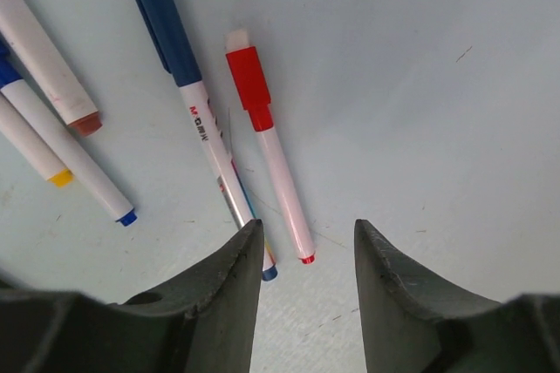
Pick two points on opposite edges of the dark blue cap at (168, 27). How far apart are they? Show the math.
True size ~ 1.3 cm
Opposite edges: (150, 35), (181, 23)
Size in pixels = sqrt((181 - 150)**2 + (35 - 23)**2) = 33 px
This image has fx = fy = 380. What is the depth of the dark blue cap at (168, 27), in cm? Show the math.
Depth = focal length * true size / size in pixels = 380 * 1.3 / 33 = 15.0 cm
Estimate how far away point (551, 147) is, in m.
0.192
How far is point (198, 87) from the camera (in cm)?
15.2
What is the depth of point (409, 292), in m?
0.077
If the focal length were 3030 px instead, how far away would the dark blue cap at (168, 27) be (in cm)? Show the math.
Depth = focal length * true size / size in pixels = 3030 * 1.3 / 33 = 119.4 cm
